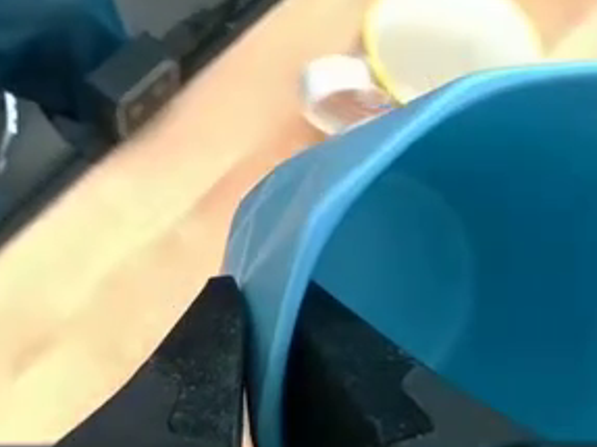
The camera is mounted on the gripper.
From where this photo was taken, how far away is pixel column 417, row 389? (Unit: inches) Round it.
It's 3 inches away.
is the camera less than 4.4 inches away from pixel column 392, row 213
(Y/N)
N
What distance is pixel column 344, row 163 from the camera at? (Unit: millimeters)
Looks like 89 millimeters.
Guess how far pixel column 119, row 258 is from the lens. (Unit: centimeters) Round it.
Approximately 36 centimeters.
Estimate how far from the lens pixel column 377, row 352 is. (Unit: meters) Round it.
0.08 meters or so.
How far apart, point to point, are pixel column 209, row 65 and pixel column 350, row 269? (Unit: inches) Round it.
Approximately 11 inches.
